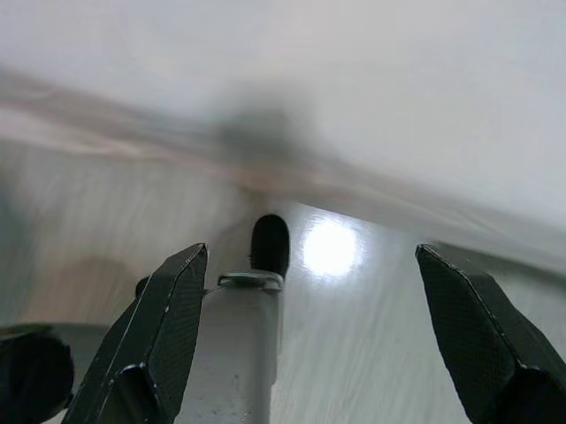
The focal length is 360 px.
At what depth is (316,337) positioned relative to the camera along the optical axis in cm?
61.9

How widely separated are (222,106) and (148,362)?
0.532ft

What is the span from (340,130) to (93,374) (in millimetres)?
170

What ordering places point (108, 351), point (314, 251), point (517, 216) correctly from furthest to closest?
point (314, 251)
point (517, 216)
point (108, 351)

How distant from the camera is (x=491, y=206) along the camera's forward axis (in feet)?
0.65

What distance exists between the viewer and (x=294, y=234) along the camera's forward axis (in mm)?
620

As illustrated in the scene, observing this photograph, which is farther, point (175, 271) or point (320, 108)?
point (320, 108)

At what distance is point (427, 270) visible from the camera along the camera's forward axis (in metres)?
0.10

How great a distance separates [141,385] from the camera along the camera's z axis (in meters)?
0.07

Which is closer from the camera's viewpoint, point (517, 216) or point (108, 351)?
point (108, 351)

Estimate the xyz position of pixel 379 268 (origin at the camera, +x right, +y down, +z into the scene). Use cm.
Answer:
(16.7, 10.7, 61.3)

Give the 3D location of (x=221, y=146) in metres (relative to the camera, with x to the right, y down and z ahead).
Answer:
(-0.038, -0.037, 0.218)

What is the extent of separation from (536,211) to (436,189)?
0.06 metres

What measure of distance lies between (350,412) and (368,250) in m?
0.29

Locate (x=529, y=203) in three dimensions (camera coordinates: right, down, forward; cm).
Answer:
(13.7, -0.2, 19.7)

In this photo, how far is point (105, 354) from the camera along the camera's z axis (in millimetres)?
67

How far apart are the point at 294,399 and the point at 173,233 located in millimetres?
359

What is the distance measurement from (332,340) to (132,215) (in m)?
0.41

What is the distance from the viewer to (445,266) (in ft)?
0.30

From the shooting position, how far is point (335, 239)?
2.019 feet

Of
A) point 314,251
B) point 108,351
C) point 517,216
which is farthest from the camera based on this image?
point 314,251

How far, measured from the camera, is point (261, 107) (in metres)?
0.20

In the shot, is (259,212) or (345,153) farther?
(259,212)
